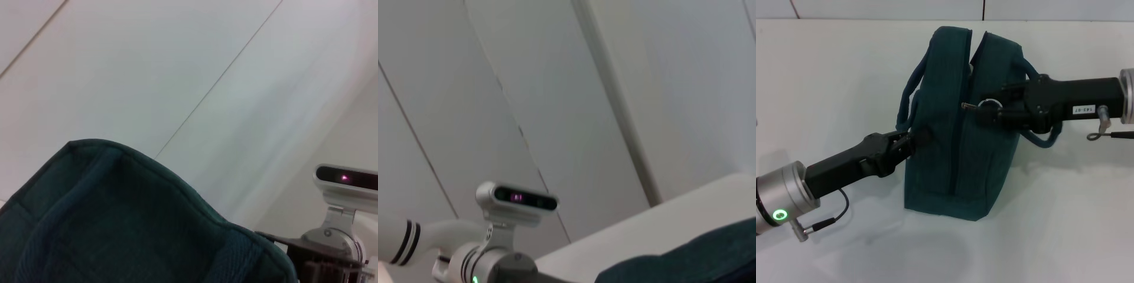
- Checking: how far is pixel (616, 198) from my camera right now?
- 1.36 m.
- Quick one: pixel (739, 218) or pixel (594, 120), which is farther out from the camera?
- Pixel (594, 120).
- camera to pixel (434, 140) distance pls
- 1.28 m.
